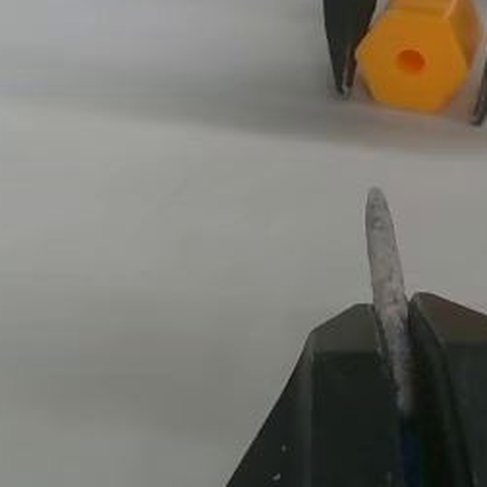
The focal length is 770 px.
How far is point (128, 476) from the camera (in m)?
0.120
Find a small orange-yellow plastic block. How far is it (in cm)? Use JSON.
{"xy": [414, 57], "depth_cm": 21.2}
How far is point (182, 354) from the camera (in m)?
0.140
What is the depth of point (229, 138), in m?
0.202
